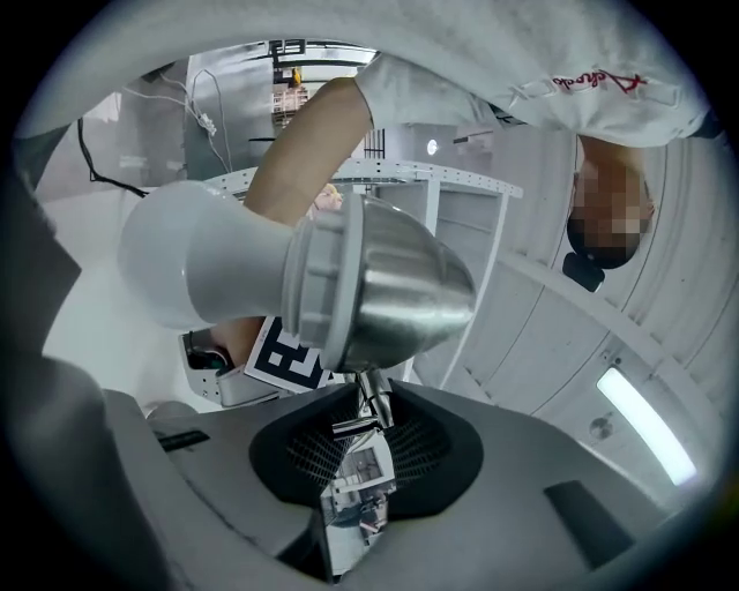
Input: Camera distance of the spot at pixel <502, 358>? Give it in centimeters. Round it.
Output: 175 centimeters
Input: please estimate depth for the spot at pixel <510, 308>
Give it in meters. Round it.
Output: 1.60 meters
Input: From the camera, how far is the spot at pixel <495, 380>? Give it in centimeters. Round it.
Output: 186 centimeters
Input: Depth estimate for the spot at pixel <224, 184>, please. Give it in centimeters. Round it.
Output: 32 centimeters
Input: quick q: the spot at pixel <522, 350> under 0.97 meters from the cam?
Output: nope
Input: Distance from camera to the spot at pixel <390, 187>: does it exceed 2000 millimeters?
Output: nope
